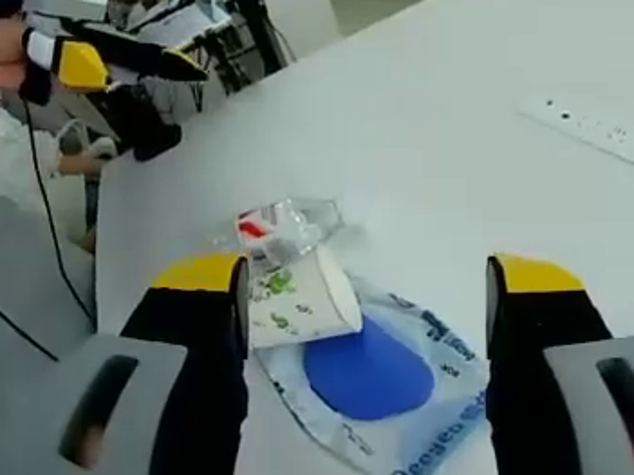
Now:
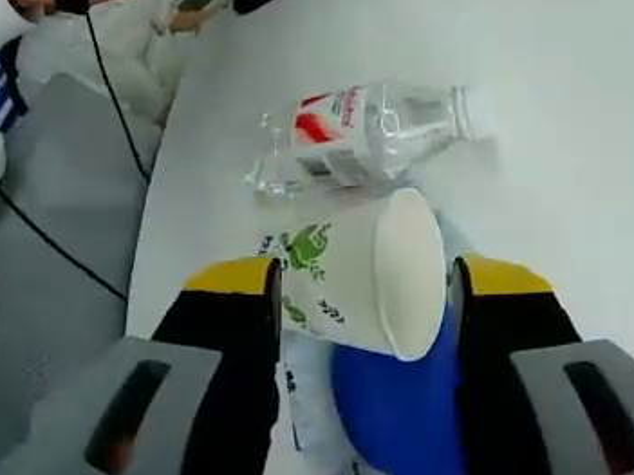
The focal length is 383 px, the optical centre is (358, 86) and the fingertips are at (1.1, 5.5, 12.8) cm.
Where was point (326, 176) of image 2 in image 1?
[262, 259]
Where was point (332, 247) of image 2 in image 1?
[296, 276]
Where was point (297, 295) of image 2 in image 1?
[279, 308]
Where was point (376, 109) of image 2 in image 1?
[290, 213]
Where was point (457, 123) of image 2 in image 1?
[339, 217]
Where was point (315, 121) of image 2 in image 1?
[253, 225]
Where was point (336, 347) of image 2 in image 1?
[307, 347]
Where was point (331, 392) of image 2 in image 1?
[309, 385]
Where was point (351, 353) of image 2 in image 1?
[319, 347]
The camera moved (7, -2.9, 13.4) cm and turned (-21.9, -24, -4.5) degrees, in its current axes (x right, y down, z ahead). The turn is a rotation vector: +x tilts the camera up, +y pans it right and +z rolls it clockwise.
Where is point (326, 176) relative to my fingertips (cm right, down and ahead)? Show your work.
In image 1: (262, 259)
Lens distortion: too large to triangulate
Estimated depth ≈ 22.4 cm
Right of the camera ≈ -2.0 cm
Down from the camera ≈ 5.4 cm
Offset = (right, down, depth) − fingertips = (-2.0, 5.4, 22.4) − (1.1, 5.5, 12.8) = (-3.1, -0.1, 9.6) cm
Would closing now pinch that exact spot? no
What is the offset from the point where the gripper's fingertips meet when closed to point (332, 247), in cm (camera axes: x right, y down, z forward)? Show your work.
In image 1: (296, 276)
Lens distortion: too large to triangulate
Estimated depth ≈ 13.8 cm
Right of the camera ≈ -1.0 cm
Down from the camera ≈ 6.2 cm
Offset = (right, down, depth) − fingertips = (-1.0, 6.2, 13.8) − (1.1, 5.5, 12.8) = (-2.1, 0.7, 1.0) cm
Would closing now pinch that exact spot? maybe
